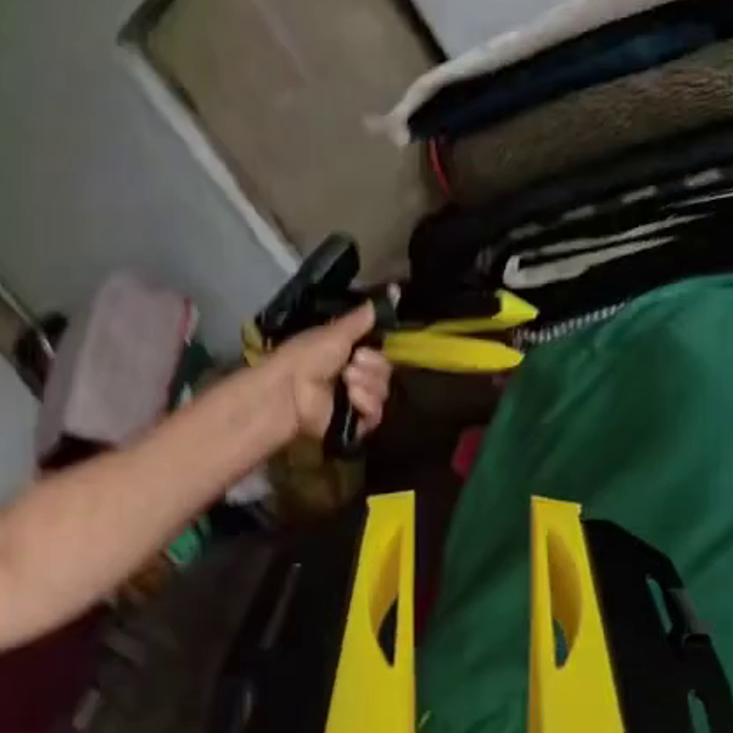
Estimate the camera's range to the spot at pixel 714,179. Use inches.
Its depth is about 14.2 inches.
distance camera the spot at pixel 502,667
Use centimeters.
Approximately 20.6 centimeters.
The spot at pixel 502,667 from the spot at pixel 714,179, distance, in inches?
17.0 inches
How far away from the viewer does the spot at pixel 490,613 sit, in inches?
Depth: 9.2 inches.
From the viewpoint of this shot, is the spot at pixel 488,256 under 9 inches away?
No.
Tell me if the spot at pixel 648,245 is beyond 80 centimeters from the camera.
No.
